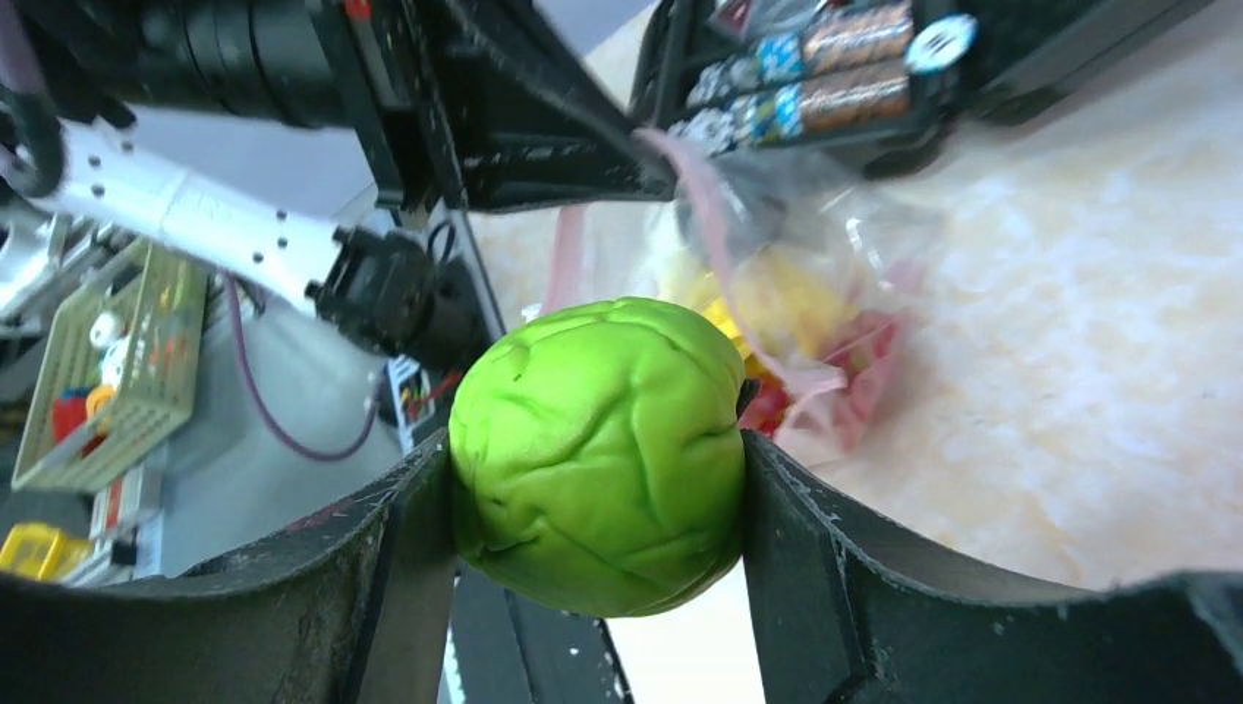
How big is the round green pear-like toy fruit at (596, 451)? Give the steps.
Real span ≈ 6.2 cm
Edge pixels: (596, 304), (596, 615)
Span in the image = 615 - 304 = 311 px
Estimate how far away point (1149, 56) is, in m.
0.398
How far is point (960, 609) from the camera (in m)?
0.053
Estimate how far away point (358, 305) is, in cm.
46.0
